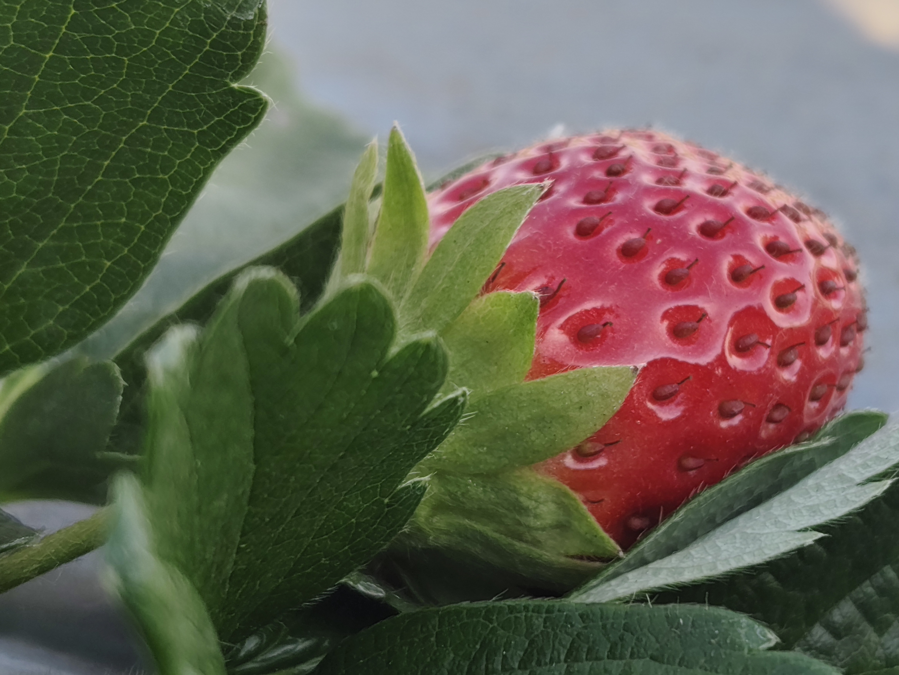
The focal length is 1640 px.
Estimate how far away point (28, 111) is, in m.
0.092
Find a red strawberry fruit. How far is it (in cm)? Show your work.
Location: (674, 311)
Opposite edges: (548, 143), (776, 446)
Apparent size = sqrt((776 - 548)^2 + (446 - 143)^2) = 379 px
Physical size ≈ 2.5 cm
Distance from the camera = focal length * physical size / apparent size = 1640 * 2.5 / 379 = 10.8 cm
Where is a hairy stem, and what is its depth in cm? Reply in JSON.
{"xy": [46, 554], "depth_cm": 9.9}
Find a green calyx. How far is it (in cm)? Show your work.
Location: (493, 372)
Opposite edges: (398, 129), (538, 588)
Apparent size = sqrt((538 - 398)^2 + (588 - 129)^2) = 480 px
Physical size ≈ 2.8 cm
Distance from the camera = focal length * physical size / apparent size = 1640 * 2.8 / 480 = 9.6 cm
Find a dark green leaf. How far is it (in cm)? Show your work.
Location: (288, 443)
Opposite edges: (210, 611), (368, 281)
Apparent size = sqrt((368 - 210)^2 + (611 - 281)^2) = 366 px
Physical size ≈ 1.8 cm
Distance from the camera = focal length * physical size / apparent size = 1640 * 1.8 / 366 = 8.1 cm
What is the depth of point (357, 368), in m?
0.079
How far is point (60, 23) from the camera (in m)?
0.091
